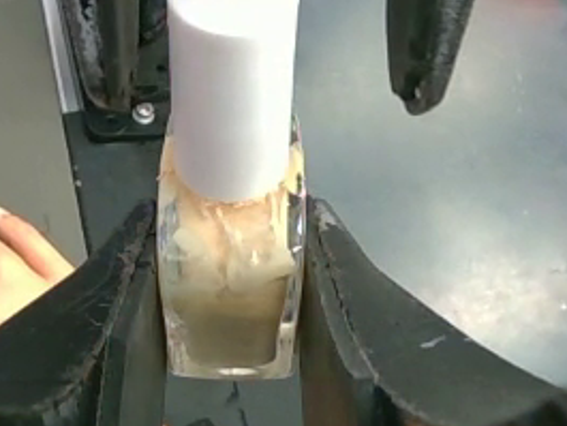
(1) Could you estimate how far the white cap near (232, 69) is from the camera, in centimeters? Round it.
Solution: 9
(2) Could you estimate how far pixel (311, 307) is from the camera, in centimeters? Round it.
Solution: 11
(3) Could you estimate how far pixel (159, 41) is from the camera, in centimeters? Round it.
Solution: 50
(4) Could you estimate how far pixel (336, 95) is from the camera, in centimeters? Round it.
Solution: 58
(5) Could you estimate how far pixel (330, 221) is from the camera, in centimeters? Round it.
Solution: 13
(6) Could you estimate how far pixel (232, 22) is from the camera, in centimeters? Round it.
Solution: 9
